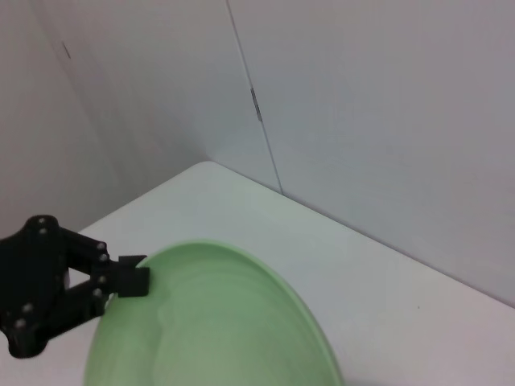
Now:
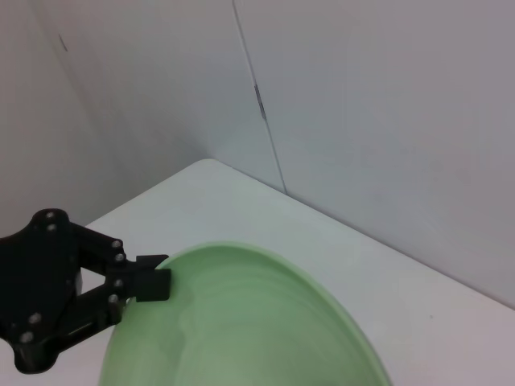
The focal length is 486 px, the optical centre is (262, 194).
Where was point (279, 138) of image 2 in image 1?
[275, 140]
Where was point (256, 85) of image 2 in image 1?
[252, 88]
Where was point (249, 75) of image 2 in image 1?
[246, 79]
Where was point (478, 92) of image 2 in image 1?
[458, 92]
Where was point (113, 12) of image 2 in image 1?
[115, 19]
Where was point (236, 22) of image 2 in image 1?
[232, 28]
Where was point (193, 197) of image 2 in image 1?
[192, 198]
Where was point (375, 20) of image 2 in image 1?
[362, 25]
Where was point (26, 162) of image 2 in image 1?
[29, 167]
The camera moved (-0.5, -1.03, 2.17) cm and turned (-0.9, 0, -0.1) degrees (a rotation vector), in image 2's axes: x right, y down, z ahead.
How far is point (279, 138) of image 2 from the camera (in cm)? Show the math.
Same point in image 1: (275, 140)
Lens distortion: small
Corrected for the turn = (275, 140) rotated by (0.9, 0, 0.1) degrees = (275, 132)
Disparity in y = 132 - 138 = -6 px, too small to triangulate
Depth by eye ≈ 62.3 cm
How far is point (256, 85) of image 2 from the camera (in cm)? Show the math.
Same point in image 1: (252, 88)
Lens distortion: small
Corrected for the turn = (252, 88) rotated by (0.9, 0, 0.1) degrees = (252, 80)
Disparity in y = 80 - 85 = -5 px, too small to triangulate
Depth by eye ≈ 59.9 cm
